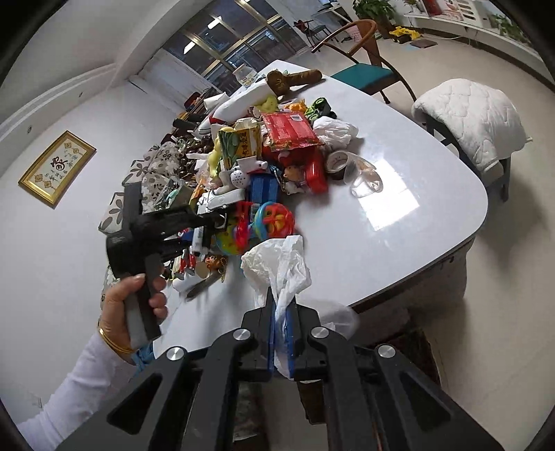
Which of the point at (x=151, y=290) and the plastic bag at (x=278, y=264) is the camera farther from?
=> The point at (x=151, y=290) is deeper.
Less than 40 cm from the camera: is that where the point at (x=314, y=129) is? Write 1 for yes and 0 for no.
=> 1
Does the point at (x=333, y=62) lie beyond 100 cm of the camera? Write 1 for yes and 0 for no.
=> 1
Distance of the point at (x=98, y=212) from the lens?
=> 146.9 cm.
